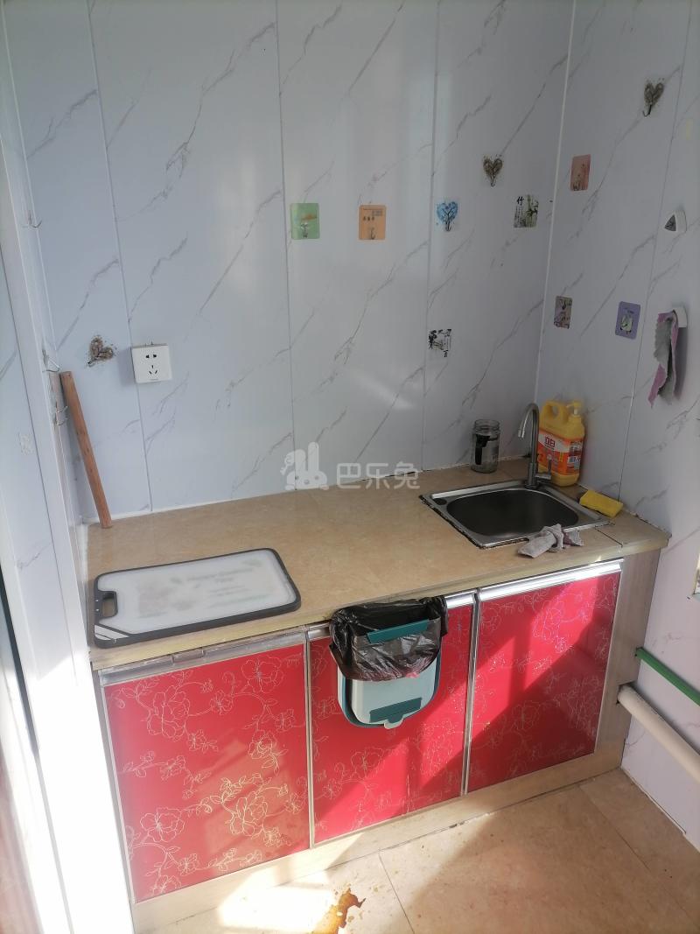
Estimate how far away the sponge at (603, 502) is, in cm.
191.4
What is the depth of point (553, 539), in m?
1.708
